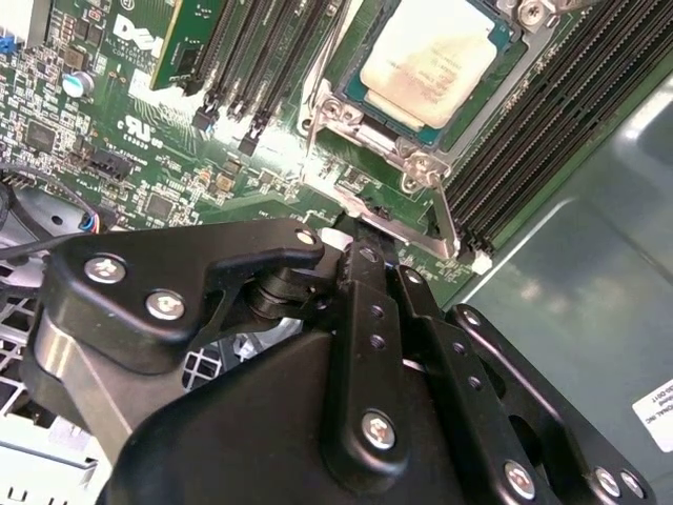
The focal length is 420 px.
distance from the cpu cover at (388, 139) to point (516, 128)?
=> roughly 5.7 cm
Is point (516, 128) more than 30 cm from where the picture was taken?
=> no
Depth of the cpu cover at (388, 139) from the viewer?
=> roughly 18.2 cm
Is it point (389, 223) or point (423, 304) that's farther from the camera?
=> point (389, 223)
How far does the camera sit from point (333, 311)?
=> roughly 9.8 cm
what depth is point (317, 167) at
=> roughly 19.5 cm
Which is the closer of the two, point (636, 362) or point (578, 198)?
=> point (636, 362)
What's the as-the-crow-flies distance from point (636, 362) to point (389, 223)?
=> roughly 9.4 cm
